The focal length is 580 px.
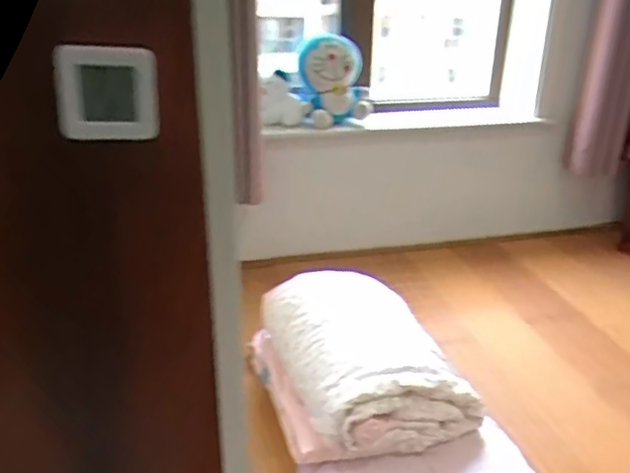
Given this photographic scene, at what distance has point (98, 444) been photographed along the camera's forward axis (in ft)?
1.37

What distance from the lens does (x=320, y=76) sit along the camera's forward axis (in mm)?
2539

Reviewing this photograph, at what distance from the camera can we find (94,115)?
317 millimetres

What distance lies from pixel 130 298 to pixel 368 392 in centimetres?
74.6

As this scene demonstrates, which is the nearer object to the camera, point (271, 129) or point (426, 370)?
point (426, 370)

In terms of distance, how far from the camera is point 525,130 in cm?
234.0

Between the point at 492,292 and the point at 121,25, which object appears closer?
the point at 121,25

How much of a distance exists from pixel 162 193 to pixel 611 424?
140.0 cm

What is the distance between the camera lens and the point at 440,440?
1.15 meters

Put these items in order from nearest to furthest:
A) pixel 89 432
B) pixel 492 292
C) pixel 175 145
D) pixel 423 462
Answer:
pixel 175 145 < pixel 89 432 < pixel 423 462 < pixel 492 292

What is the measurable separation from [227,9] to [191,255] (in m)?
1.65

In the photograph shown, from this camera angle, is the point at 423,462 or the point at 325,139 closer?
the point at 423,462

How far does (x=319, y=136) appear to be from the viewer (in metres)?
2.34

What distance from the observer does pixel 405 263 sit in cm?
225.5

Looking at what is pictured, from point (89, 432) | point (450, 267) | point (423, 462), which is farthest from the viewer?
point (450, 267)

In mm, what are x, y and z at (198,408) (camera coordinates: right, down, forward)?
(-84, 124, 422)

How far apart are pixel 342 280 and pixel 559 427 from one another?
0.61 meters

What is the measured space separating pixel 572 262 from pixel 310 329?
1376 millimetres

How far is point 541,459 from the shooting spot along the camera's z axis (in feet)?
4.05

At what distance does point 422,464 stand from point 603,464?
1.439 feet

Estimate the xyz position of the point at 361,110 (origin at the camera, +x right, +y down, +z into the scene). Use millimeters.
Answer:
(211, -573, 2653)

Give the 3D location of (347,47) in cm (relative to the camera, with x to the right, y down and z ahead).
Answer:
(14.1, -82.0, 252.7)

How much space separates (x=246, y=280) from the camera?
1.98 meters
